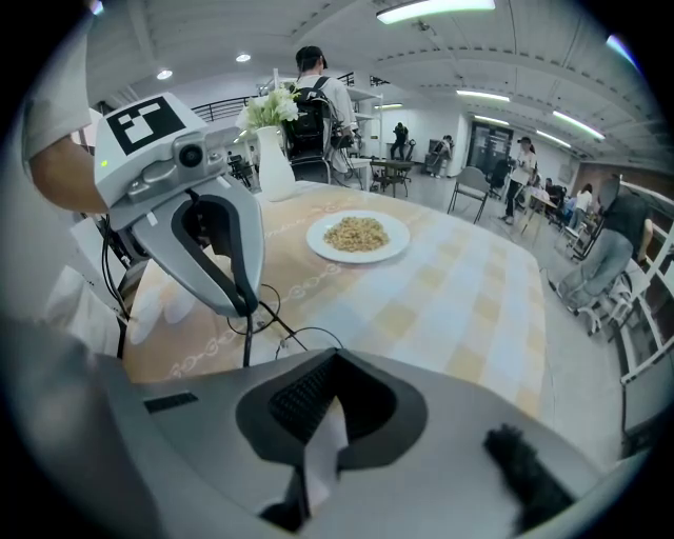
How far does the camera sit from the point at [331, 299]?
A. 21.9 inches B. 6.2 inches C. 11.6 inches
B.
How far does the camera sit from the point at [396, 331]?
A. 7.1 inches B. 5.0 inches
B.
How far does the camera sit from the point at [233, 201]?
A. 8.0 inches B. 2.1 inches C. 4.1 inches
C.
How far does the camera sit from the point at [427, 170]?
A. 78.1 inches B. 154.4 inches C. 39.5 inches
B.
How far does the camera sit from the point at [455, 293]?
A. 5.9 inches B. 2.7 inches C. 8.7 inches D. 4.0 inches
A.
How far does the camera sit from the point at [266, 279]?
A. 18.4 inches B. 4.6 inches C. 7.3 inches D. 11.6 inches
C.
